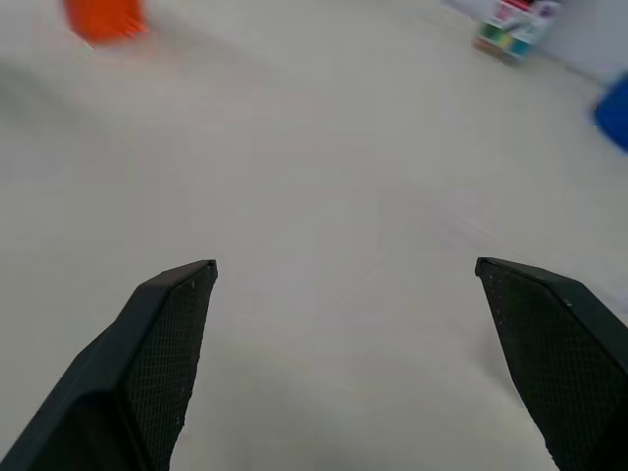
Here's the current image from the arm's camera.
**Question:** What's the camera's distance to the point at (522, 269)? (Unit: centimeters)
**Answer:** Roughly 8.6cm.

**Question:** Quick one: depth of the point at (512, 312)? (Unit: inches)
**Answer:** Roughly 3.4in.

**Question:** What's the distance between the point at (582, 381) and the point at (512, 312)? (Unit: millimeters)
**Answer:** Roughly 23mm.

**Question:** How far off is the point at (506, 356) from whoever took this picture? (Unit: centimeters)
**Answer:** Roughly 8.8cm.

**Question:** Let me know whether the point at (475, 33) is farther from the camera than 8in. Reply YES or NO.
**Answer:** YES.

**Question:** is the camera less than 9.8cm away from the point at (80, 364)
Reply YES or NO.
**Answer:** YES.

